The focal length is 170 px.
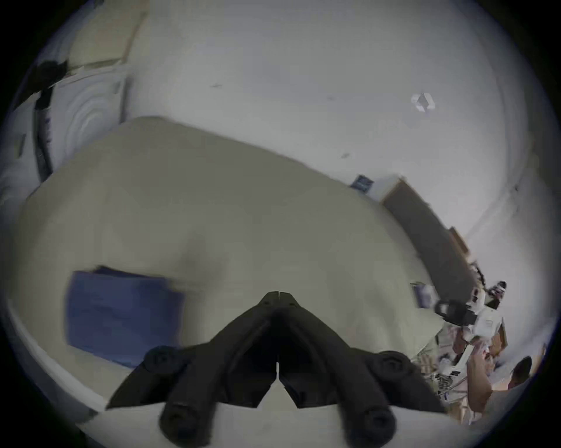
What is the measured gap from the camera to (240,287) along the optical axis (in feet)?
1.008

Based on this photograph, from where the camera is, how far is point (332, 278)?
17.34 inches

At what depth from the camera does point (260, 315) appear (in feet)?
0.263

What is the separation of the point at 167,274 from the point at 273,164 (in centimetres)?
70.4

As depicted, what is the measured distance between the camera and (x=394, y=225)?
1.037 metres

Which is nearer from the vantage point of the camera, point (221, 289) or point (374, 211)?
point (221, 289)

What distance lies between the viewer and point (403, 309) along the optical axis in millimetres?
495

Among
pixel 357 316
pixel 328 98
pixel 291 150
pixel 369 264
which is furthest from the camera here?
pixel 291 150

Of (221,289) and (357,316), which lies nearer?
(221,289)

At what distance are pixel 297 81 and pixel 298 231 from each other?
0.835 m

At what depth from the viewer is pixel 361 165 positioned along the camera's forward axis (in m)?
1.114

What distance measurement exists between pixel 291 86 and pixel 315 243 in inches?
33.69

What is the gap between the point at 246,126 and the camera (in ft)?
2.818

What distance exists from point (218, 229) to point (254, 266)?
12.3 centimetres

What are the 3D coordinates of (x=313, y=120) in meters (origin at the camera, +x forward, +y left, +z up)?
(0.869, -0.199, 0.635)

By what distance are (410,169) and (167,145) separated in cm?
174.5

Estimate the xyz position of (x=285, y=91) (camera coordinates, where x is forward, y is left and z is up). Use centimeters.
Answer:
(73.0, -2.4, 74.6)

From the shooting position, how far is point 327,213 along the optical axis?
2.266ft

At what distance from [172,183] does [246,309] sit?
0.385 meters

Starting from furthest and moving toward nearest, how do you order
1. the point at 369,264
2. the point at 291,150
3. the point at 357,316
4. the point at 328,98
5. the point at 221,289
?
the point at 291,150 > the point at 328,98 > the point at 369,264 > the point at 357,316 > the point at 221,289

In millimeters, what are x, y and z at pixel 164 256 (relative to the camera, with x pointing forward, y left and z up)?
(270, 229, -62)

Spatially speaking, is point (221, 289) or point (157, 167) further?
point (157, 167)

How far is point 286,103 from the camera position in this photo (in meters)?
0.783
